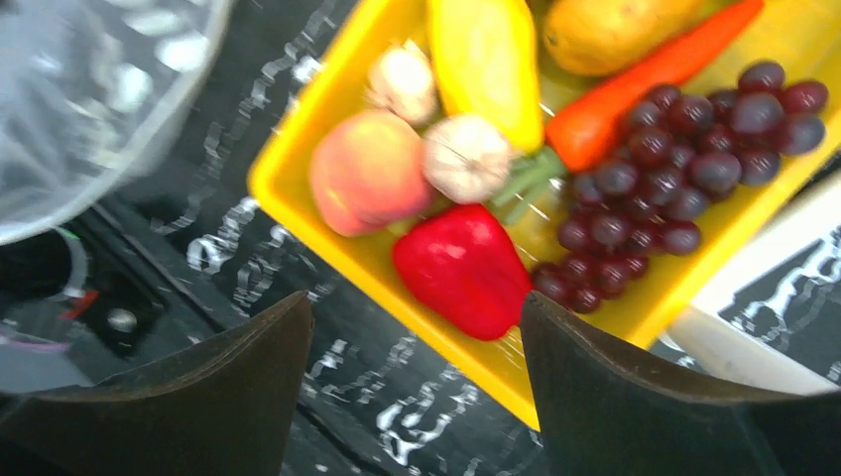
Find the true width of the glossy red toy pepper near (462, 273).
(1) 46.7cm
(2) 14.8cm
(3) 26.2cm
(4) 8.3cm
4
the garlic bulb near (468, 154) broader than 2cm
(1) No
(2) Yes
2
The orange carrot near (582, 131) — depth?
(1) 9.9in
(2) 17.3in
1
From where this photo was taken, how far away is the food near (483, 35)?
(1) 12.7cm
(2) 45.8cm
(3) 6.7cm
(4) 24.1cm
4
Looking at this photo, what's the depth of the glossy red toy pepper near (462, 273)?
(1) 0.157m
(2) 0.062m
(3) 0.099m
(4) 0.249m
4
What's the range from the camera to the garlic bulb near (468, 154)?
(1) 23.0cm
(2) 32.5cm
1
